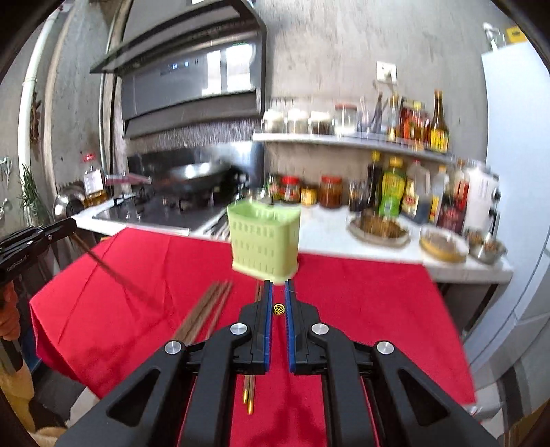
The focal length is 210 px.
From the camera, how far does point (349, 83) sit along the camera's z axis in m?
0.665

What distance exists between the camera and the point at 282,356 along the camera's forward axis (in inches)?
10.75

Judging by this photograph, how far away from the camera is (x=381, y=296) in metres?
0.377

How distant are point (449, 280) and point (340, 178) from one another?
0.553 metres

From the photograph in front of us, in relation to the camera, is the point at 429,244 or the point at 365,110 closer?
the point at 429,244

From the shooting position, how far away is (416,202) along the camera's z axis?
0.697m

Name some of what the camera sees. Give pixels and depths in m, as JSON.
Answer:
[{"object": "pale green slotted utensil holder", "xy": [265, 241], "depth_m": 0.400}]

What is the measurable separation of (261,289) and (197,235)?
326mm

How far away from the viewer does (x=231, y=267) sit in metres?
0.475

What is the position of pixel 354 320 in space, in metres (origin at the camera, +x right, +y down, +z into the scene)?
(0.133, 0.148, 0.330)

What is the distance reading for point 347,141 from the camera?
2.176ft

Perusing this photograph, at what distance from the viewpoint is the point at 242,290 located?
40.6cm

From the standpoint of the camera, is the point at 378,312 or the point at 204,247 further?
the point at 204,247

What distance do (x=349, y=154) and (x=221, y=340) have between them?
88.0 centimetres

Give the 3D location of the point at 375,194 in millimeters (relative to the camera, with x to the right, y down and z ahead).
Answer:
(402, -168, 793)

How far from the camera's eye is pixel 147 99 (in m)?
0.806

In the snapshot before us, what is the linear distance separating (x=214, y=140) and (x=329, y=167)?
1.792 ft

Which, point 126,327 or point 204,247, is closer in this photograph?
point 126,327
